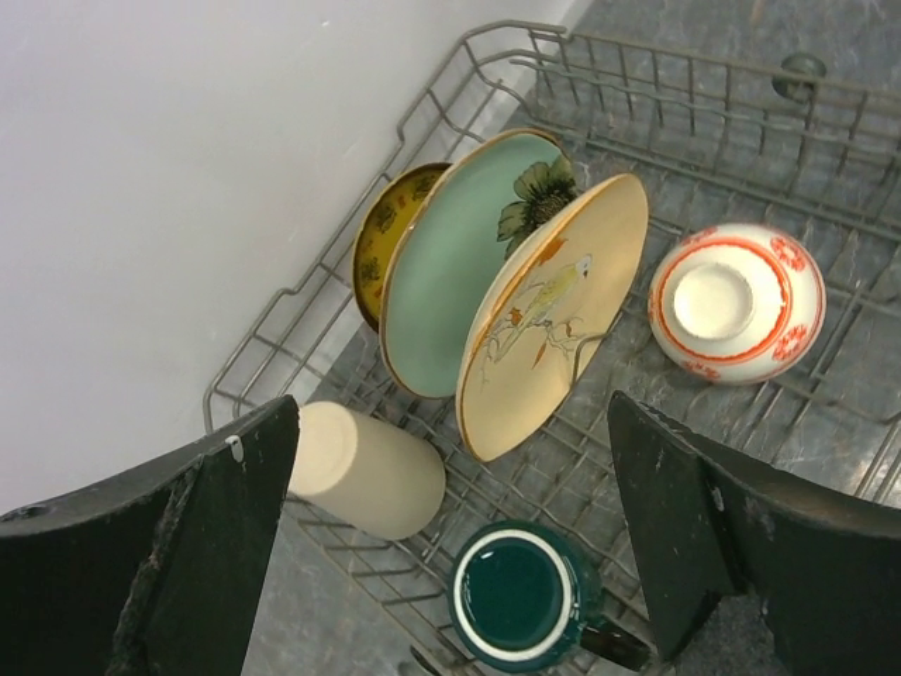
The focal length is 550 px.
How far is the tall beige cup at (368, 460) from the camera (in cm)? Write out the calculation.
Physical size ≈ 7.1 cm
Edge pixels: (339, 519), (387, 423)
Size in the image = sqrt((387 - 339)^2 + (519 - 423)^2) = 107 px
Depth = focal length * physical size / size in the image = 550 * 7.1 / 107 = 36.5 cm
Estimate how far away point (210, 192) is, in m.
0.406
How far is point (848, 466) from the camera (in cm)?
35.6
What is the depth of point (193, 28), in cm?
34.8
